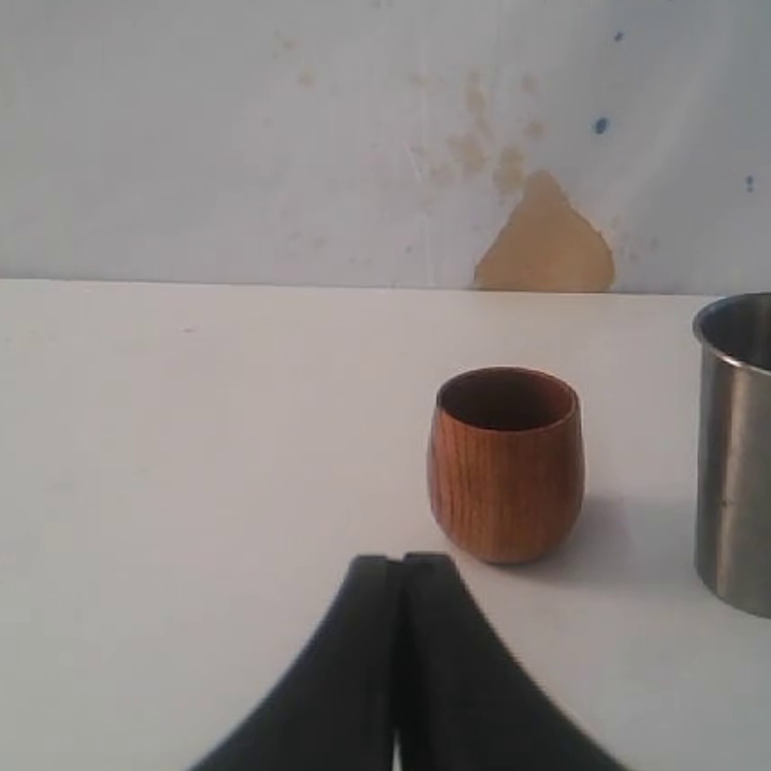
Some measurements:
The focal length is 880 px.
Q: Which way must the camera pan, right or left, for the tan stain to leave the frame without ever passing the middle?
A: Left
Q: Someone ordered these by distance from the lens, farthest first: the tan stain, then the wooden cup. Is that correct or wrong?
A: Correct
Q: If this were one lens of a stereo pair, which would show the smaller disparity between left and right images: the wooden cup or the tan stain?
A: The tan stain
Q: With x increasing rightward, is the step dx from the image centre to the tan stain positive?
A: Yes
